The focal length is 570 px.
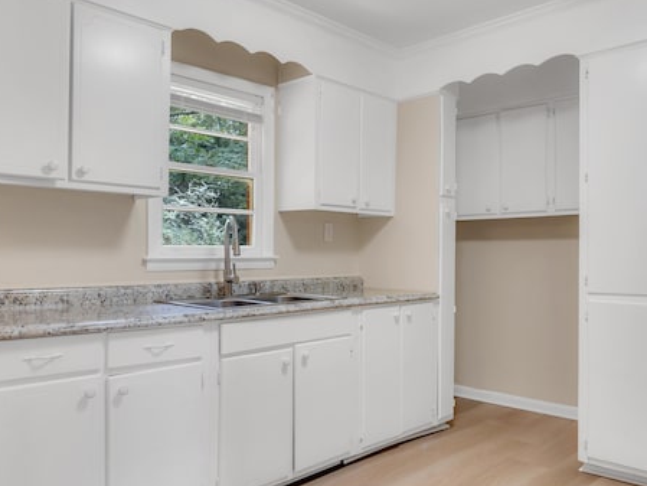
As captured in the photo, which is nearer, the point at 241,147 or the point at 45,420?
the point at 45,420

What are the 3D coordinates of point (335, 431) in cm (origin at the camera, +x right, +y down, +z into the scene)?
(6, 98, 296)

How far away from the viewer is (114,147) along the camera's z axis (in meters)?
2.41

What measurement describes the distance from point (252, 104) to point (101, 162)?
129 centimetres

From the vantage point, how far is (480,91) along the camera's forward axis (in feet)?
13.5

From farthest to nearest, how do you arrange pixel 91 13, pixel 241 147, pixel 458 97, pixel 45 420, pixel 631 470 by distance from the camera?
pixel 458 97
pixel 241 147
pixel 631 470
pixel 91 13
pixel 45 420

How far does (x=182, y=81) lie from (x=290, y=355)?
1570 mm

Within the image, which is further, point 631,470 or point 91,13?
point 631,470

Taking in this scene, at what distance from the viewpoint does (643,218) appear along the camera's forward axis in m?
2.83

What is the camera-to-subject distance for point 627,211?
2881 mm

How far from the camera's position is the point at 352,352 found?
308cm

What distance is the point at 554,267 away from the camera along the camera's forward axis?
13.7 feet

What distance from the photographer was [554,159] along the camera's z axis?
4.06 m

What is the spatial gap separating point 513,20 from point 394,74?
0.86 meters

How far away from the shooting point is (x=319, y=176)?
3395mm

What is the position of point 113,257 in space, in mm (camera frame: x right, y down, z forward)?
(-1017, 69, 2737)

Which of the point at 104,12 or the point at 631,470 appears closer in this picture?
the point at 104,12

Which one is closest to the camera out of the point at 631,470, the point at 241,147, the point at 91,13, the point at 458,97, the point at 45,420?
the point at 45,420

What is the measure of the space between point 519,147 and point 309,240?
1.75m

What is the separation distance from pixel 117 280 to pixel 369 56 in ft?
6.96

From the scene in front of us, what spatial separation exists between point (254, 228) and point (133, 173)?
1.11 metres

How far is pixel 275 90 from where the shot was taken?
3.56 m

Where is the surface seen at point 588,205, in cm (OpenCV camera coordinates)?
(139, -20, 302)
